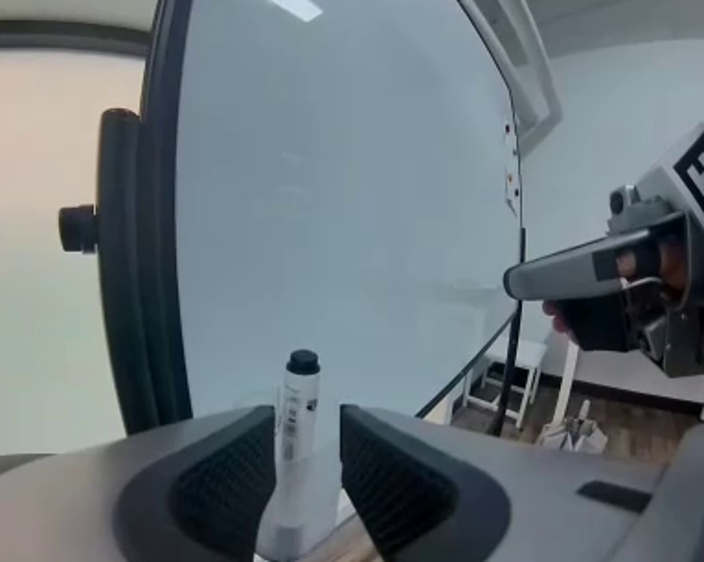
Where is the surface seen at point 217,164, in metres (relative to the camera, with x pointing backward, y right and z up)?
(-0.145, -0.079, 0.071)

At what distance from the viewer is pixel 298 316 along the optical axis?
205 millimetres

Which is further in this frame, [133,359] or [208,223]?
[208,223]

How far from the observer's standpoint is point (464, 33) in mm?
540

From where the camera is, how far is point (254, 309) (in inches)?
6.87

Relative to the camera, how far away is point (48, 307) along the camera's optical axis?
0.478m

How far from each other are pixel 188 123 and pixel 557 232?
2.412 metres

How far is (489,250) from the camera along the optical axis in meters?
0.638

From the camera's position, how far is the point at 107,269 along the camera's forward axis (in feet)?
0.320

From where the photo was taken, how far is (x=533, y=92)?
1.513m

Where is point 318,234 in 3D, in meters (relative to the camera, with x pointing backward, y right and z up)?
(-0.215, -0.026, 0.037)

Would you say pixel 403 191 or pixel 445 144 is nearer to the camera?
pixel 403 191

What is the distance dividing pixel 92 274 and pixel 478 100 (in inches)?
43.63

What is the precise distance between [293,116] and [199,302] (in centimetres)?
15.0

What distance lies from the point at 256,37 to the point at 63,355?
89.9 centimetres

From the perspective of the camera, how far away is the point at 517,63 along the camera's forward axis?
72.04 inches

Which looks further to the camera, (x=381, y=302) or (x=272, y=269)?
(x=381, y=302)

